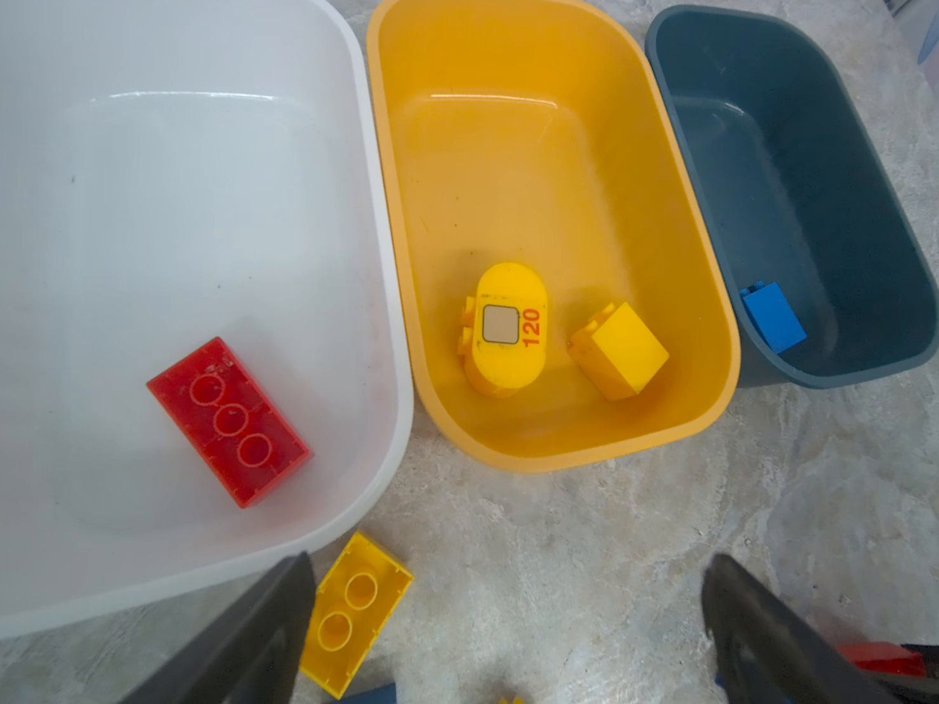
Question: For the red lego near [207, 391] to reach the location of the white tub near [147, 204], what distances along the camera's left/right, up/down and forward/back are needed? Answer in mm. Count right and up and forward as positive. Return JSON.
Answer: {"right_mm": -54, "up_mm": 86, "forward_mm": 34}

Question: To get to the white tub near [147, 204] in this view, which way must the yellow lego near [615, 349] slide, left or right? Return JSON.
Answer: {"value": "left"}

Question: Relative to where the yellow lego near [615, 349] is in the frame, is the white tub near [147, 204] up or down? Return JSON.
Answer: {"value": "up"}

